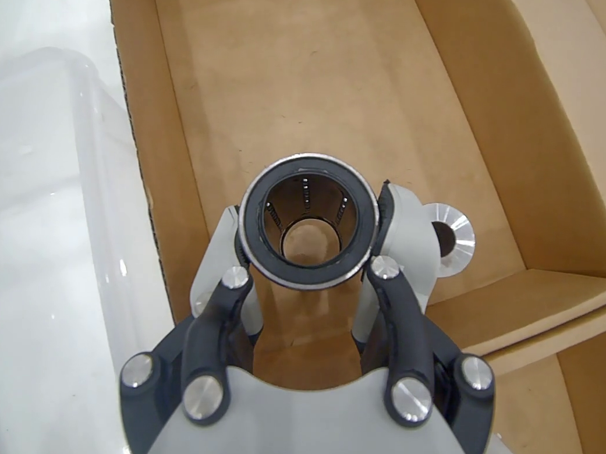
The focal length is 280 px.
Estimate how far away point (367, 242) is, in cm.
10.3
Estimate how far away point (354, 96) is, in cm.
20.1
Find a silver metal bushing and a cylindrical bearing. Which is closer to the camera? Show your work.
Silver metal bushing: at (454, 240), depth ≈ 13.7 cm
Cylindrical bearing: at (255, 245), depth ≈ 10.3 cm
Depths: 10.3 < 13.7
Answer: cylindrical bearing
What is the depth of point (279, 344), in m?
0.175
